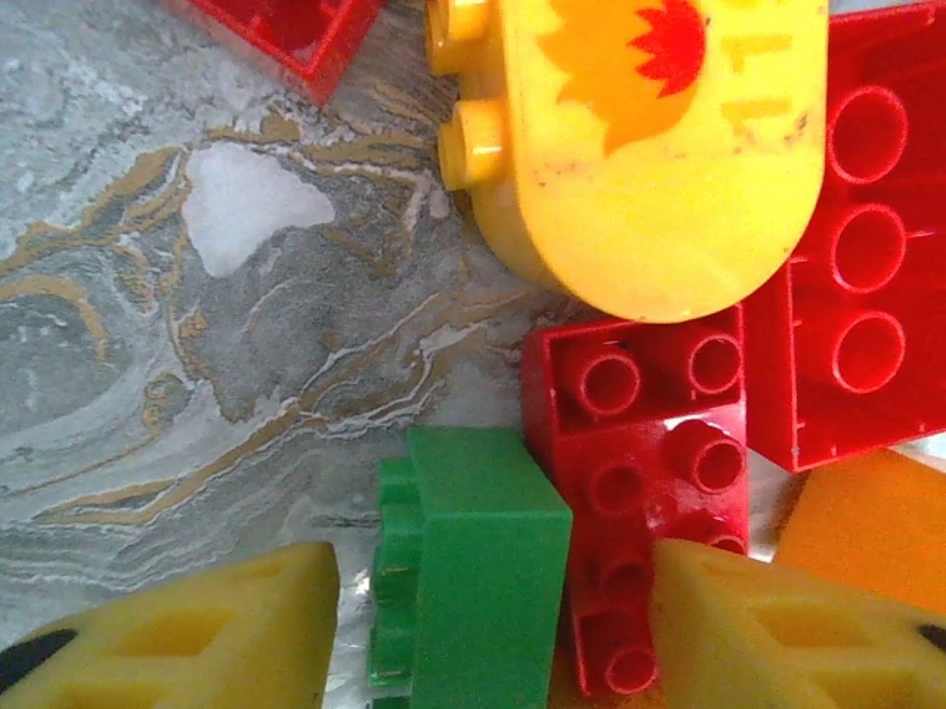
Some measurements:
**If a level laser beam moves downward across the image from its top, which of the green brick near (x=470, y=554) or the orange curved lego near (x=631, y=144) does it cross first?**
the orange curved lego

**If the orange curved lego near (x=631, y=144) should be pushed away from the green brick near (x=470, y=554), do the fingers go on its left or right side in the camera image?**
left

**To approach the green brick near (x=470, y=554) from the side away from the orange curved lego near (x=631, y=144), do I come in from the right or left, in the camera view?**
left

